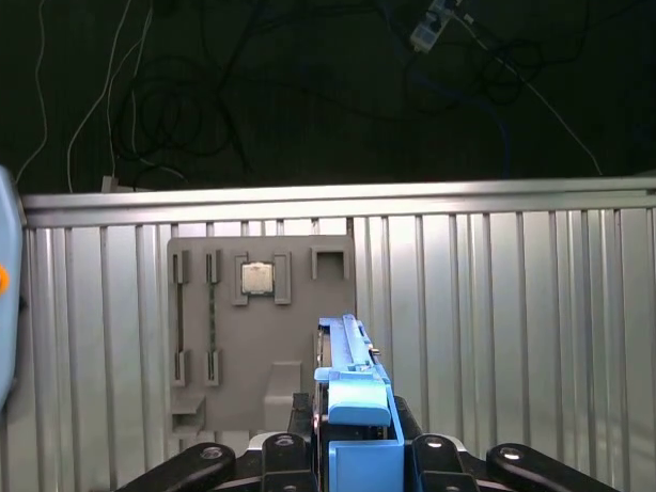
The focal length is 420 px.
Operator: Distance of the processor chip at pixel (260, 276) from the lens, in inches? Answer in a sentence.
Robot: Along the camera's viewing axis, the processor chip at pixel (260, 276) is 18.1 in out.
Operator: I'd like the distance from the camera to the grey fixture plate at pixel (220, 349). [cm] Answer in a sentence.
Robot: The grey fixture plate at pixel (220, 349) sits 46.7 cm from the camera.
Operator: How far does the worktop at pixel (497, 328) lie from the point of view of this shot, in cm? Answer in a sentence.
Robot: From where the picture was taken, the worktop at pixel (497, 328) is about 49.4 cm away.
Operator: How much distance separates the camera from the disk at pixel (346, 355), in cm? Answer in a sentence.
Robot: The camera is separated from the disk at pixel (346, 355) by 16.8 cm.
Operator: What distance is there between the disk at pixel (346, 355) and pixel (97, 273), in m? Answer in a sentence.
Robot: The direct distance between the disk at pixel (346, 355) and pixel (97, 273) works out to 0.406 m.
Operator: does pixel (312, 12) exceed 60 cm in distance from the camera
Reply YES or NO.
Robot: YES.
